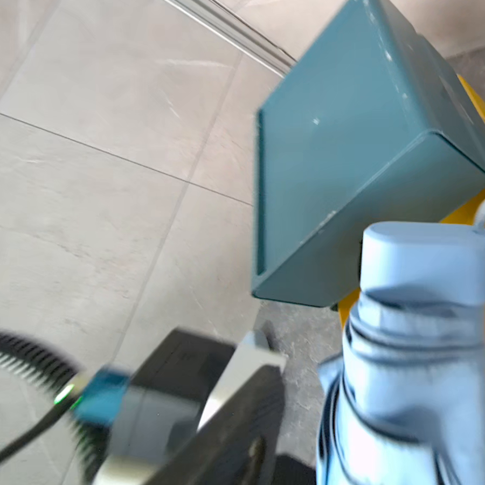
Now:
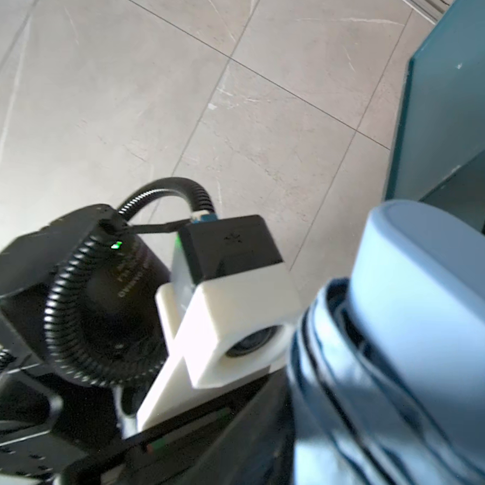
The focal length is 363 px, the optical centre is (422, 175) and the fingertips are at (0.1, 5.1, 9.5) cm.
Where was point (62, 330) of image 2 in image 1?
out of view
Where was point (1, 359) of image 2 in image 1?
out of view
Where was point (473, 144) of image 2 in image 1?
[344, 191]
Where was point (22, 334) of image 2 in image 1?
out of view
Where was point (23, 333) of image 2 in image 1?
out of view
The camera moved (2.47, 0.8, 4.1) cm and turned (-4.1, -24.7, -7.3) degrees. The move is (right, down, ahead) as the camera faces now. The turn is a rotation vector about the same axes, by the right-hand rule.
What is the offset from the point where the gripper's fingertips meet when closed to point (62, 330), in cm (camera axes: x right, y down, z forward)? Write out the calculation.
Match in image 1: out of view, so can't triangulate
Estimated depth ≈ 15.1 cm
Right of the camera ≈ -15.0 cm
Down from the camera ≈ 6.1 cm
Offset = (right, down, depth) − fingertips = (-15.0, 6.1, 15.1) − (0.1, 5.1, 9.5) = (-15.1, 1.0, 5.6) cm
If I closed now, would that point be between the fingertips? no
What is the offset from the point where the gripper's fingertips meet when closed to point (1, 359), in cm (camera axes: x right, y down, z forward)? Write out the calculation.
Match in image 1: out of view, so can't triangulate
Estimated depth ≈ 16.4 cm
Right of the camera ≈ -19.1 cm
Down from the camera ≈ 7.8 cm
Offset = (right, down, depth) − fingertips = (-19.1, 7.8, 16.4) − (0.1, 5.1, 9.5) = (-19.2, 2.7, 6.9) cm
If I closed now, would that point be between the fingertips? no
